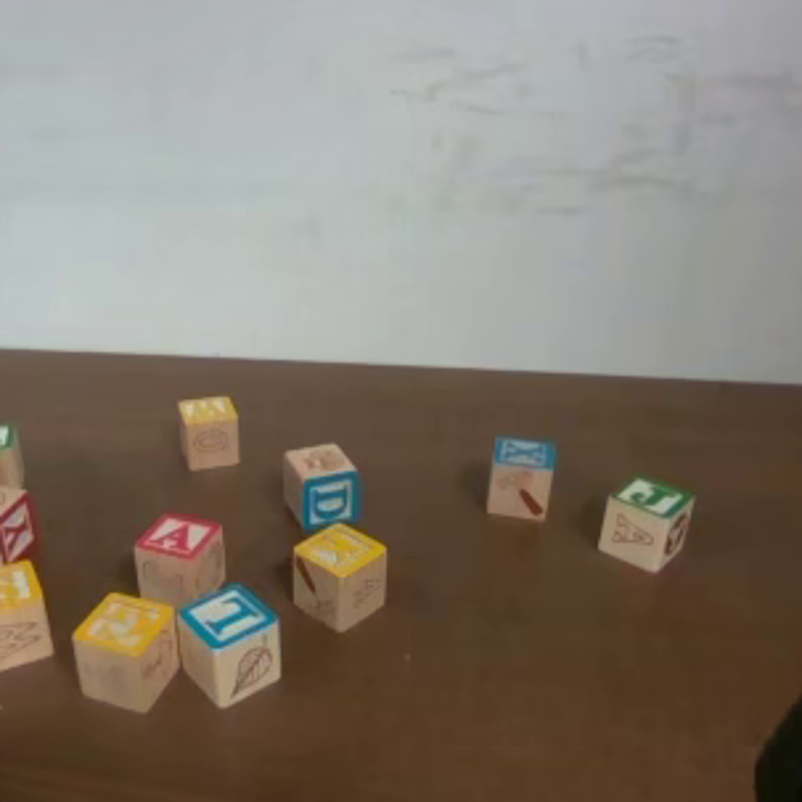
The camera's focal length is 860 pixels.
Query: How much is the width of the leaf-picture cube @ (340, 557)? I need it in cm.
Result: 4.0 cm
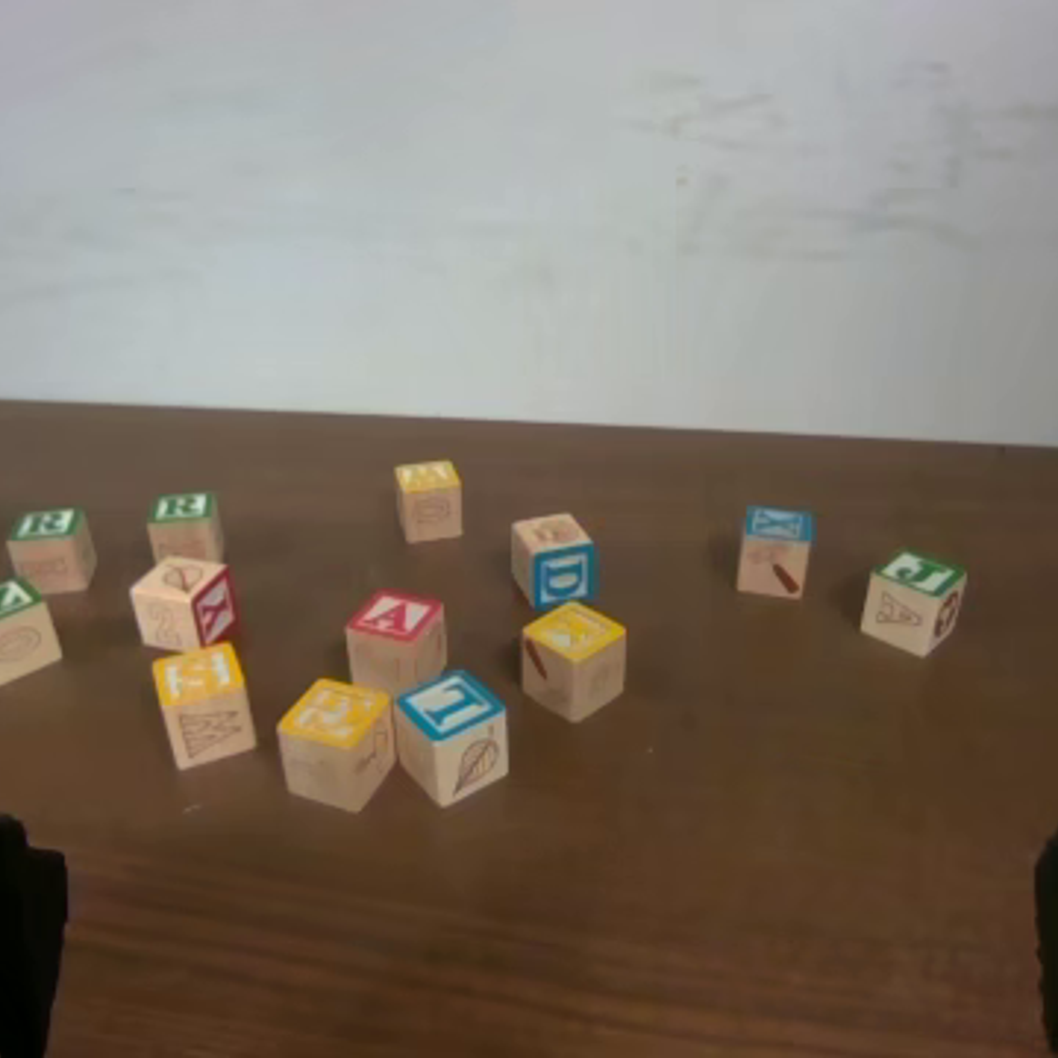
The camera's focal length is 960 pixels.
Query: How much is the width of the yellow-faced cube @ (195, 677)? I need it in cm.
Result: 2.9 cm
